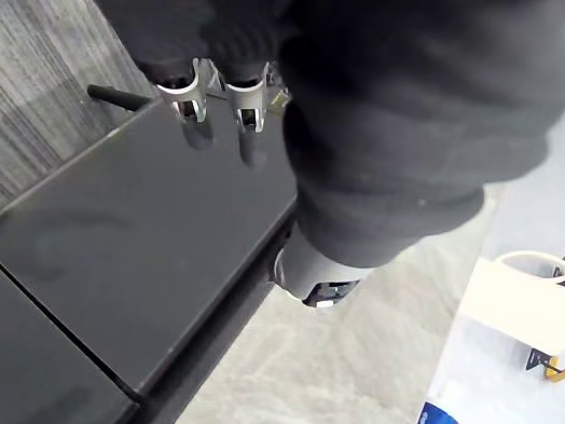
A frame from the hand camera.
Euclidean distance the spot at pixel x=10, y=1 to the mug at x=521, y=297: 33 in
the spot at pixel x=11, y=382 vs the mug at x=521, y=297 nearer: the spot at pixel x=11, y=382
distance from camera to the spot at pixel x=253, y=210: 14 in
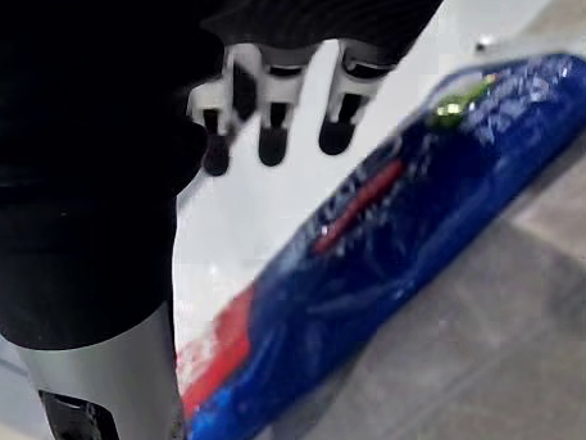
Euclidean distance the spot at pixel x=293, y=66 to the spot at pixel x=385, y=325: 4 in
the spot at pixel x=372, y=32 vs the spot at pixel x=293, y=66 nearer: the spot at pixel x=372, y=32
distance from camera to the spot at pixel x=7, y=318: 2 in
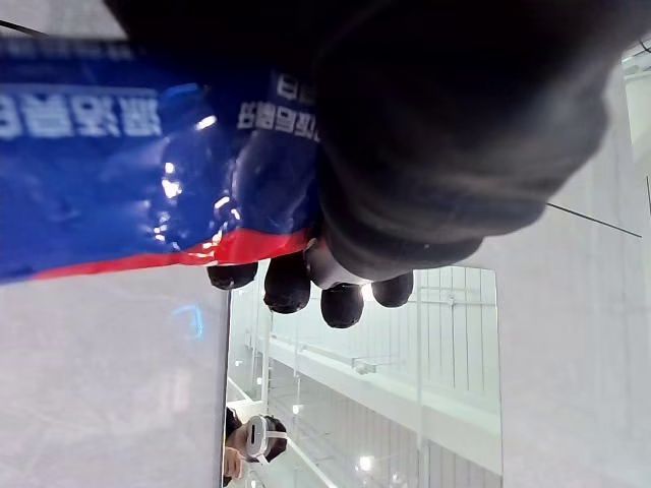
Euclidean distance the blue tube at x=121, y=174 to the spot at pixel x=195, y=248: 1 in
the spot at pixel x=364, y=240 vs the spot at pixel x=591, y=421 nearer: the spot at pixel x=364, y=240
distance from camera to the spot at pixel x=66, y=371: 10 in
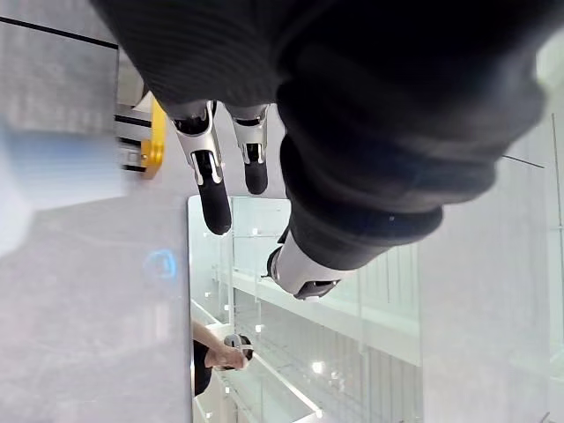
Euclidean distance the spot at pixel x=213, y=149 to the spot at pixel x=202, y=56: 3 in
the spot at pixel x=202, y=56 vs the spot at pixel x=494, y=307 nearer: the spot at pixel x=202, y=56
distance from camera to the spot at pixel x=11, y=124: 11 in
